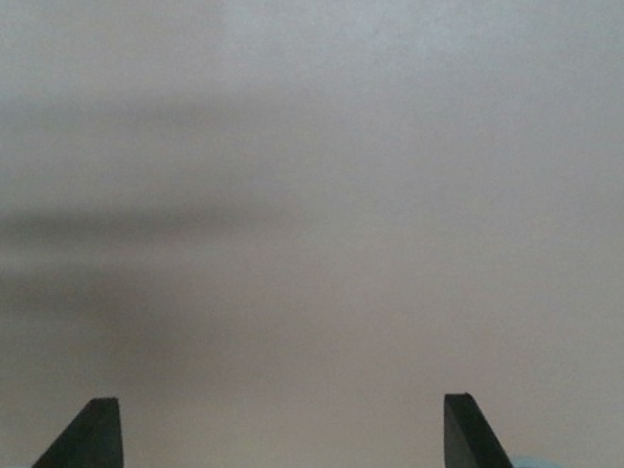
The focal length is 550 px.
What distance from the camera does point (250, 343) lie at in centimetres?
64.3

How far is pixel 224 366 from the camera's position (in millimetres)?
651

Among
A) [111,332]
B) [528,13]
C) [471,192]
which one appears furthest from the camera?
[111,332]

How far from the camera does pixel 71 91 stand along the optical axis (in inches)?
21.39

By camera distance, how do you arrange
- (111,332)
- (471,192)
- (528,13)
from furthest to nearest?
(111,332)
(471,192)
(528,13)

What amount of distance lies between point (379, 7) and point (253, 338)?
384mm

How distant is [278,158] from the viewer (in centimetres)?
57.2

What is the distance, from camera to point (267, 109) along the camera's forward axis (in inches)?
21.86

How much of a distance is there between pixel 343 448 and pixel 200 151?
405 millimetres

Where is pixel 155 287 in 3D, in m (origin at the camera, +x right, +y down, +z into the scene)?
(-0.174, 0.058, 0.616)

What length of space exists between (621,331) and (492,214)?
226 millimetres

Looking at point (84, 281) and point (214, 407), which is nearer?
point (84, 281)

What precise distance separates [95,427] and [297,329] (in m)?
0.507

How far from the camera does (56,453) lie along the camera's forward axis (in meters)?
0.122

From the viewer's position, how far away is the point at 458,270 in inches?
24.46

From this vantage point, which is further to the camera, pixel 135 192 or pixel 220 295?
pixel 220 295

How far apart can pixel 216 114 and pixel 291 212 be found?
0.424ft

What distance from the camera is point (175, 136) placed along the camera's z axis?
56.2 cm

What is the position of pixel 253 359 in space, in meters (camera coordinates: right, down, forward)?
(-0.068, 0.145, 0.650)

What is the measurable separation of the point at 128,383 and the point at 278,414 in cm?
18.1

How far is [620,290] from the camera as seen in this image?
2.088 ft

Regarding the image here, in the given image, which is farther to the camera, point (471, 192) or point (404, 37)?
point (471, 192)

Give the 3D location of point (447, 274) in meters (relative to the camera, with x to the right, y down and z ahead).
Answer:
(0.153, 0.045, 0.622)
